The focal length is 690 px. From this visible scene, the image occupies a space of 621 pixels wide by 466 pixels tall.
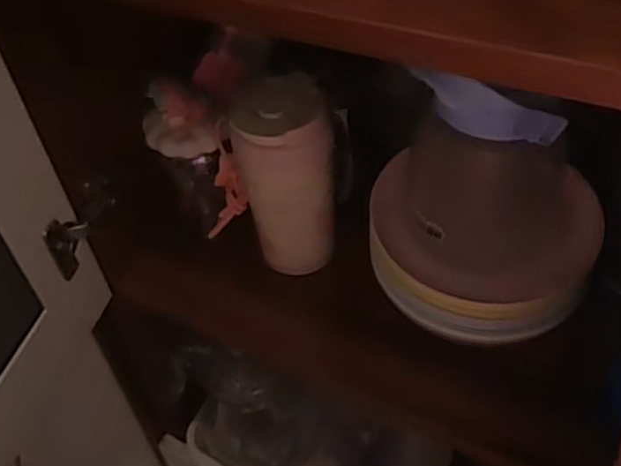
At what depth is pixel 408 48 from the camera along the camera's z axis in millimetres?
368

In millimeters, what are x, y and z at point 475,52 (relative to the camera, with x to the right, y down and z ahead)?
(78, -86, 321)

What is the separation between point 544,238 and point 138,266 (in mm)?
374

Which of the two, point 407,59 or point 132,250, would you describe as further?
point 132,250

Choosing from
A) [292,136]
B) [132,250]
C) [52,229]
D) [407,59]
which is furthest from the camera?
[132,250]

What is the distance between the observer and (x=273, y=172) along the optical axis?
0.546m

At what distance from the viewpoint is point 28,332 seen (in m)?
0.563

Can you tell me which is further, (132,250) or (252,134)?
(132,250)

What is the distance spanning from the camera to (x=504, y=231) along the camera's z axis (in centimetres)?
50.3

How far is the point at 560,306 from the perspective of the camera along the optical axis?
0.535 m

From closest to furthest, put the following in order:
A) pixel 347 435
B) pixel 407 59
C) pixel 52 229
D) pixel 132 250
pixel 407 59
pixel 52 229
pixel 132 250
pixel 347 435

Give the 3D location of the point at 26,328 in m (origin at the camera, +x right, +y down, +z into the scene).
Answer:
(-0.232, 0.077, 0.562)

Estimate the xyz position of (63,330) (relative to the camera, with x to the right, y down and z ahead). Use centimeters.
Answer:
(-21.5, 8.4, 59.9)

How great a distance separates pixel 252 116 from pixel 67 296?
231 mm

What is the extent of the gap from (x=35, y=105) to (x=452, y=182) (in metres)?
0.315

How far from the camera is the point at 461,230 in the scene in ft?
1.685

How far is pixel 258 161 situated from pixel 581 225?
24.9 cm

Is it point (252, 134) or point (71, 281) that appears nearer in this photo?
point (252, 134)

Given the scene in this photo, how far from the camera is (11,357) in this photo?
1.802 feet

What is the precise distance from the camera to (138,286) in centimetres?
67.7

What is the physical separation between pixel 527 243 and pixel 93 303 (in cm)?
39.1

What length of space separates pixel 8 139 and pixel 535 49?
37.7 centimetres

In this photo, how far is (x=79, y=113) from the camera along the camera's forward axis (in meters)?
0.535
